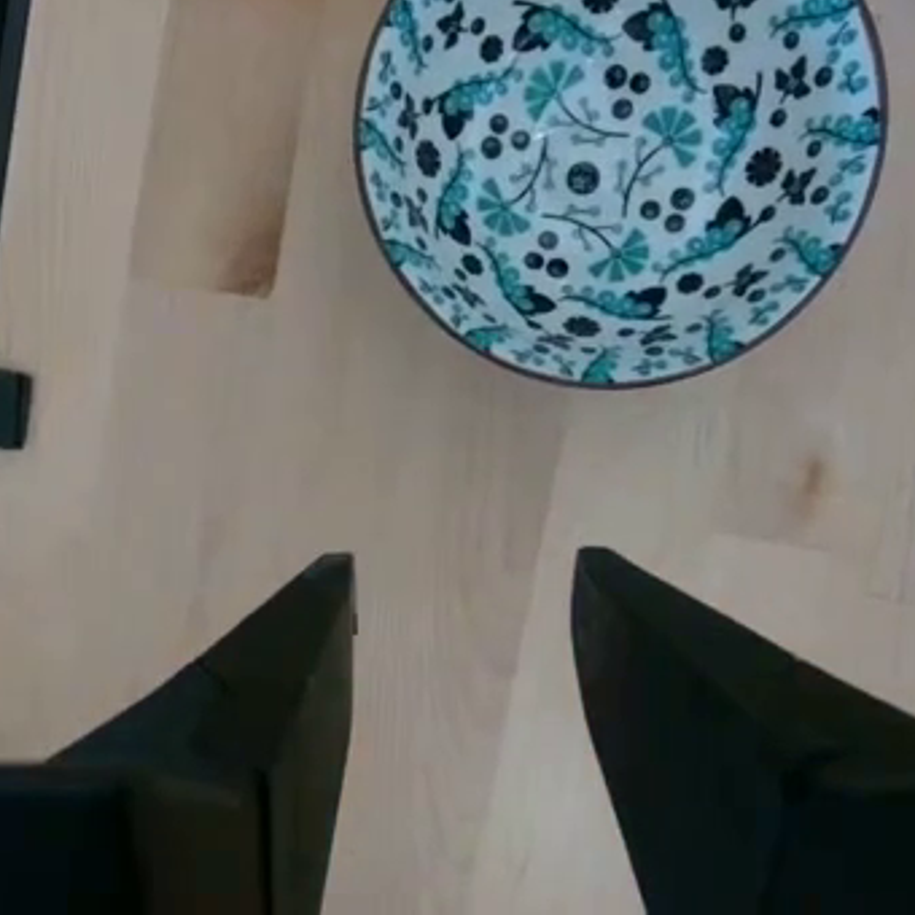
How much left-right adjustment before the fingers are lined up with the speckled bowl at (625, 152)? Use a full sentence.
With respect to the gripper tips, the lateral displacement of the speckled bowl at (625, 152) is 59 mm to the right.
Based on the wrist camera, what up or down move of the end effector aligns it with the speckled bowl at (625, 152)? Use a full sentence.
To line the gripper up with the speckled bowl at (625, 152) in its own frame, it must move 45 mm up.
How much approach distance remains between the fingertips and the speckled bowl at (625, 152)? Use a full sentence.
Along the tool axis, the speckled bowl at (625, 152) sits beyond the tool tip by 160 mm.
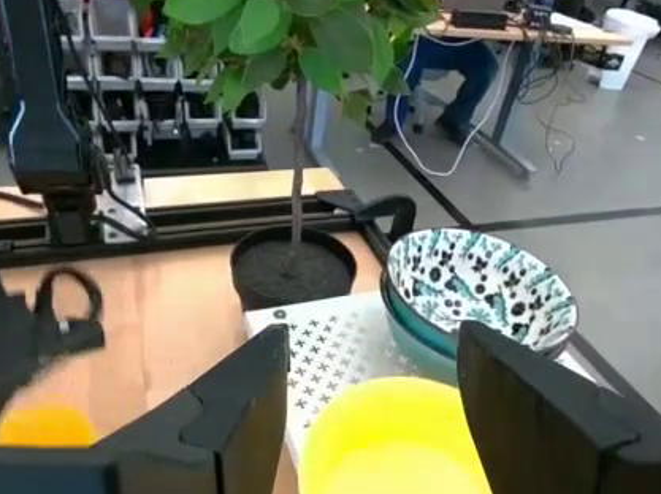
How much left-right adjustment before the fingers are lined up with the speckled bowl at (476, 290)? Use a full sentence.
With respect to the gripper tips, the lateral displacement of the speckled bowl at (476, 290) is 102 mm to the right.
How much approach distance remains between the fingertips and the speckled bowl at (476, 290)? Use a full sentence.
Along the tool axis, the speckled bowl at (476, 290) sits beyond the tool tip by 243 mm.
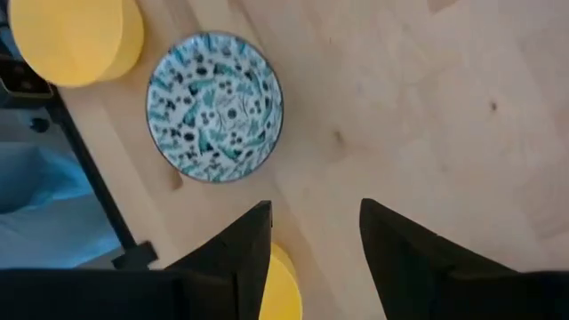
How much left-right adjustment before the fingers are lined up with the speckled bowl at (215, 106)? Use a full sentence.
With respect to the gripper tips, the lateral displacement of the speckled bowl at (215, 106) is 80 mm to the left.
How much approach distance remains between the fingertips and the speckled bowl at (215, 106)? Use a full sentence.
Along the tool axis, the speckled bowl at (215, 106) sits beyond the tool tip by 186 mm.
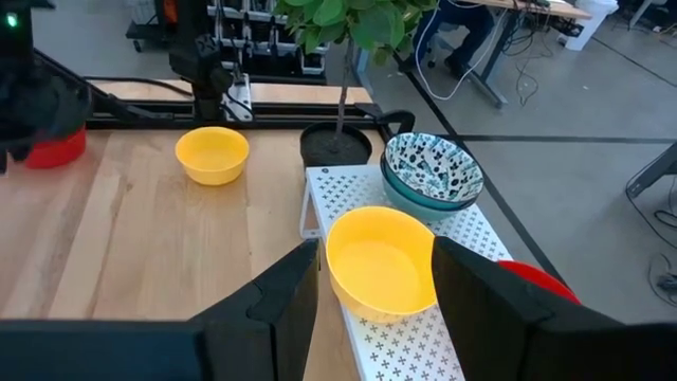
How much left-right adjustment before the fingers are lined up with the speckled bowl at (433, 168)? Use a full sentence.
With respect to the gripper tips, the lateral displacement of the speckled bowl at (433, 168) is 110 mm to the right.
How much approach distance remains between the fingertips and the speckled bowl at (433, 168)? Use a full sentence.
Along the tool axis, the speckled bowl at (433, 168) sits beyond the tool tip by 334 mm.
